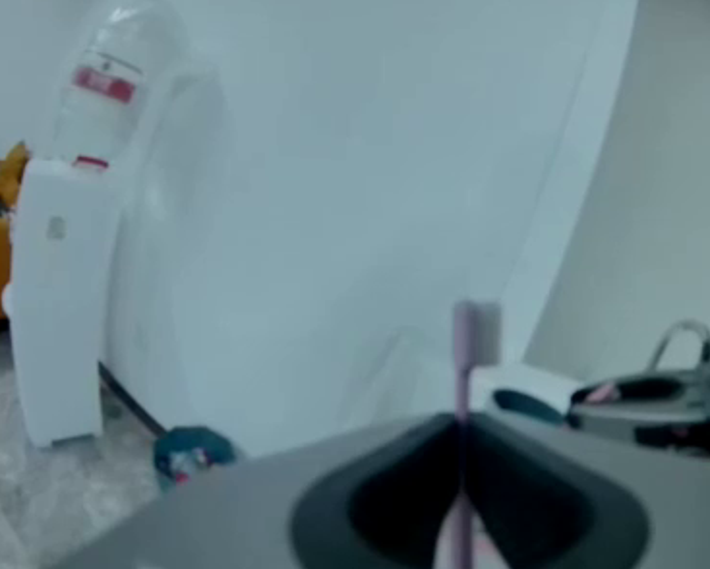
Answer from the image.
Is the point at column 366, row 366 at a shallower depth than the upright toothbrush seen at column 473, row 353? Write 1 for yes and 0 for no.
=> 0
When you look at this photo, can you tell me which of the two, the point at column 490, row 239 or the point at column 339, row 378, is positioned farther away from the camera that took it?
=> point at column 339, row 378
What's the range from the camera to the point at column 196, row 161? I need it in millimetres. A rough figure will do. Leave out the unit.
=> 824
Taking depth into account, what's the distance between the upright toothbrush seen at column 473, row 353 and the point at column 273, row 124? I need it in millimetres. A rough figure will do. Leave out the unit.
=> 792
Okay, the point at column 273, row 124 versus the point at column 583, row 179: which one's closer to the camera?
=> point at column 583, row 179
